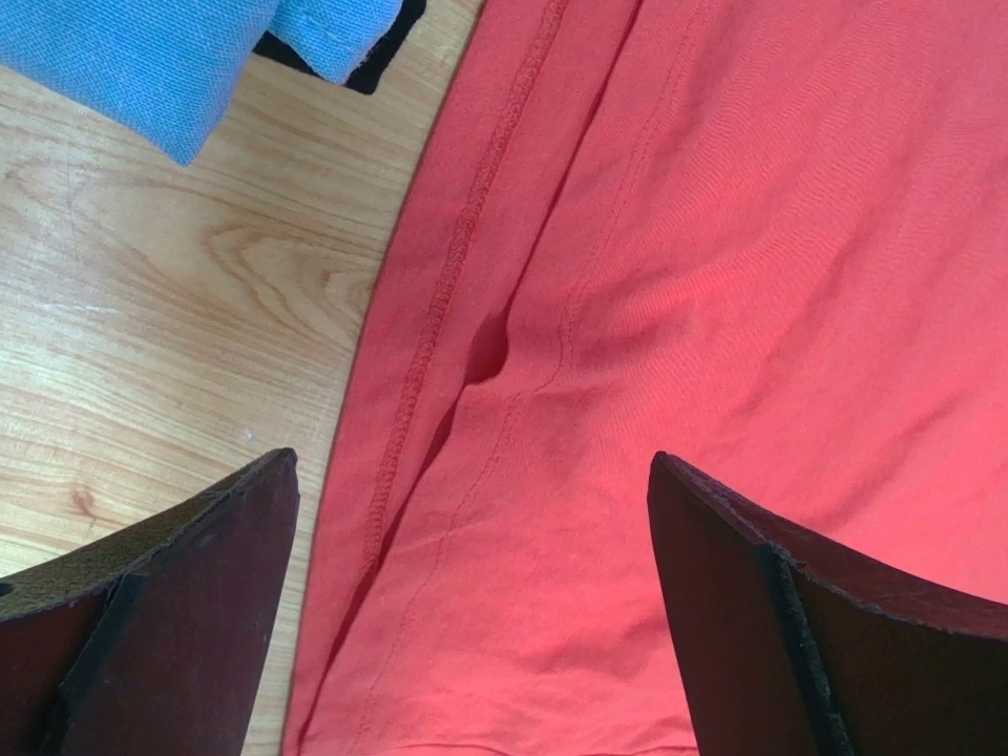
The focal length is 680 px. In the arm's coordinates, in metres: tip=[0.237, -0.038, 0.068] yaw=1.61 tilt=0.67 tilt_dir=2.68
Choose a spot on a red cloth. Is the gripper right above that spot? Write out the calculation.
Red cloth: pixel (762, 260)
Spot straight below the gripper: (400, 388)
Offset right in the image ≈ 0.130 m
Offset up in the image ≈ 0.034 m
Image right, in the arm's axes = (cos(yaw), sin(yaw)) = (cos(1.61), sin(1.61)) = (-0.039, 0.999)
Image up, in the arm's axes = (-sin(yaw), cos(yaw)) = (-0.999, -0.039)
Move = offset right × image right + offset up × image up = 0.130 × (-0.039, 0.999) + 0.034 × (-0.999, -0.039) = (-0.039, 0.129) m
Target = tip + move = (0.237, -0.038) + (-0.039, 0.129) = (0.198, 0.091) m
Distance to move = √((-0.039)² + 0.129²) = 0.135 m
Lined up (within 0.02 m)? 0.135 ≥ 0.02, so no
